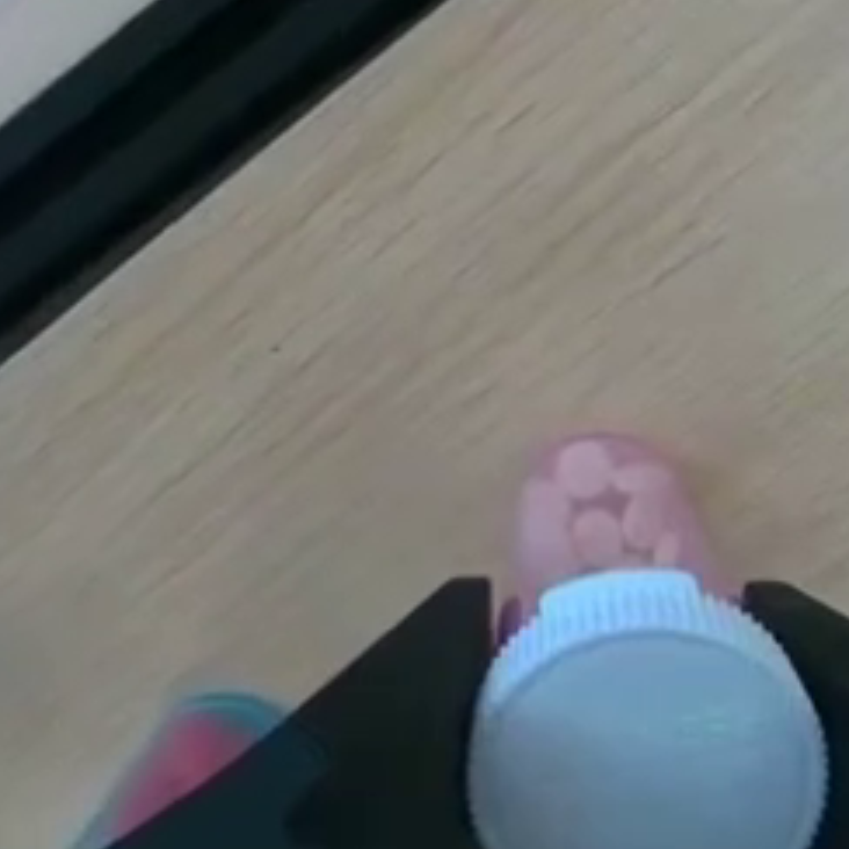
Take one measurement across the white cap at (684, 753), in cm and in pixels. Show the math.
Real size ≈ 2.5 cm
Edge pixels: (471, 753), (822, 753)
Size in pixels = 822 - 471 = 351 px
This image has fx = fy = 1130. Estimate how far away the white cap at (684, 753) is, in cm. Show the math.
Depth = focal length · real size / size in pixels = 1130 · 2.5 / 351 = 8.0 cm
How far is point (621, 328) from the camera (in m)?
0.141
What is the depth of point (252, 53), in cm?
16.3
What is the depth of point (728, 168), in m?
0.137
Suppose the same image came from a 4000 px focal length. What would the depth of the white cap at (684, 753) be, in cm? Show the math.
Depth = focal length · real size / size in pixels = 4000 · 2.5 / 351 = 28.5 cm
